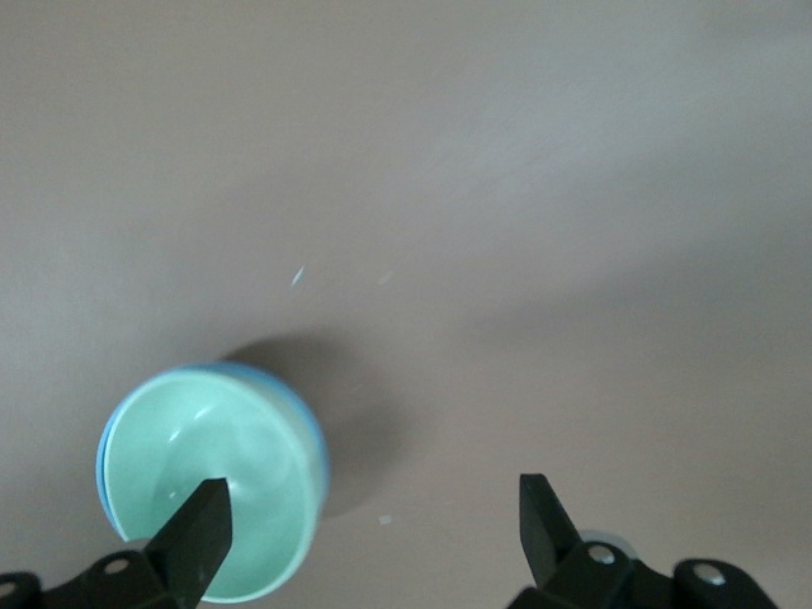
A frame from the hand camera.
The Euclidean distance from the gripper fingertips to the green bowl at (x=223, y=419) is 17 cm.
